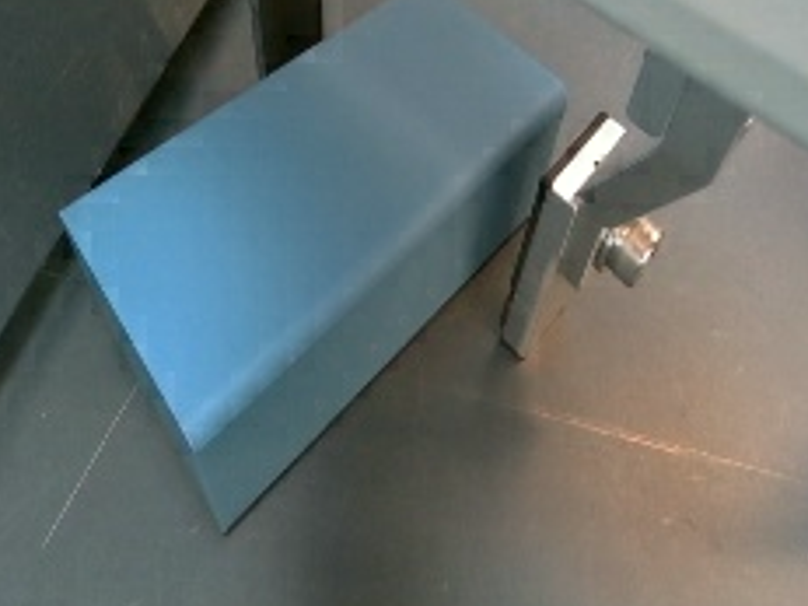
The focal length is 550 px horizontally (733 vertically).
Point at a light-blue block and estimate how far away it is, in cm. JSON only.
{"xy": [264, 264], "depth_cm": 9.9}
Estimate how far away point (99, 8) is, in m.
0.149
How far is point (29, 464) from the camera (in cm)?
11.2
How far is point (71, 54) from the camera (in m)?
0.141
